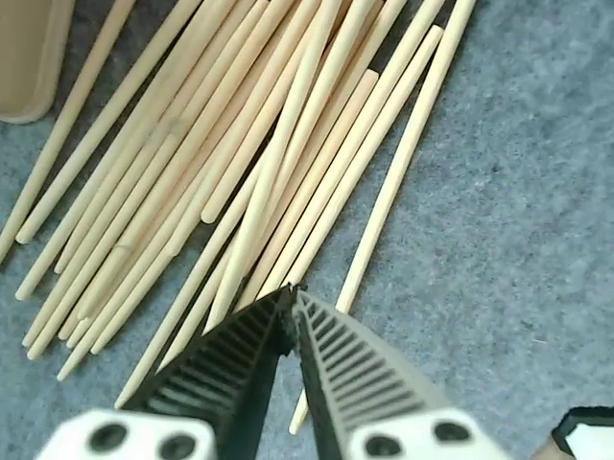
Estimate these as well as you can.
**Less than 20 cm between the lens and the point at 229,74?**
yep

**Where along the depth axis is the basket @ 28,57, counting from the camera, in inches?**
6.0 in

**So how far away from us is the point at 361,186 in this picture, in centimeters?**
16.1 cm

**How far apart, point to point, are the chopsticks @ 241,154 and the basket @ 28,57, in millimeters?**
81 mm

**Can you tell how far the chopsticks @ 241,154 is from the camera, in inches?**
6.3 in

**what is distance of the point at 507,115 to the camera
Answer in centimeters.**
14.6 cm

